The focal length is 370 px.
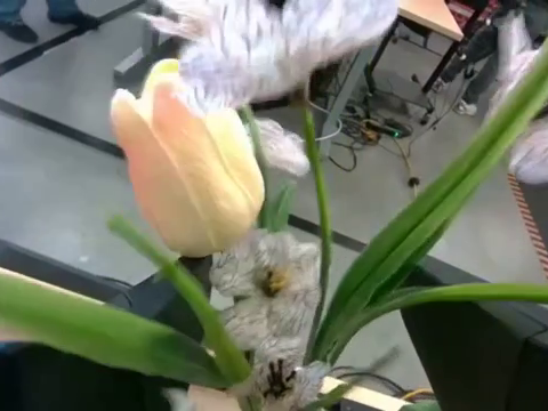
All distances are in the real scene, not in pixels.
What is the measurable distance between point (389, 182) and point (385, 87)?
1042mm

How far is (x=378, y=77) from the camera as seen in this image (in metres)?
2.932

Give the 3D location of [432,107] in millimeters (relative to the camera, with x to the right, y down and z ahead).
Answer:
(1209, -747, 2818)

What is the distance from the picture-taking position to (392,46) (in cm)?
353.6

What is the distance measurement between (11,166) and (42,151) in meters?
0.136

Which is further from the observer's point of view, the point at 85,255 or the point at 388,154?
the point at 388,154

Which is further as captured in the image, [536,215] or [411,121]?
[411,121]

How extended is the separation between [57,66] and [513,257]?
2.663m

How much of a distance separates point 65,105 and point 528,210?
281.3cm

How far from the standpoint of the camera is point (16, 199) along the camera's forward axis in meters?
1.346

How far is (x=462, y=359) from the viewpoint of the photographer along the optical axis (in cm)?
7.5

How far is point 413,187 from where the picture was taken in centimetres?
220.7

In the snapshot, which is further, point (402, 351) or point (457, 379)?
point (402, 351)

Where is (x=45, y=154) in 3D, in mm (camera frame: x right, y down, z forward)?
(-940, -209, 1524)

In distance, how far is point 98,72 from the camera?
200.8 centimetres

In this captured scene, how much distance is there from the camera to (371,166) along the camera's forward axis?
7.280 ft

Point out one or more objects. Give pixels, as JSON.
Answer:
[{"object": "peach-yellow tulip bud", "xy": [187, 160]}]

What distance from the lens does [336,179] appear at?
202.2cm
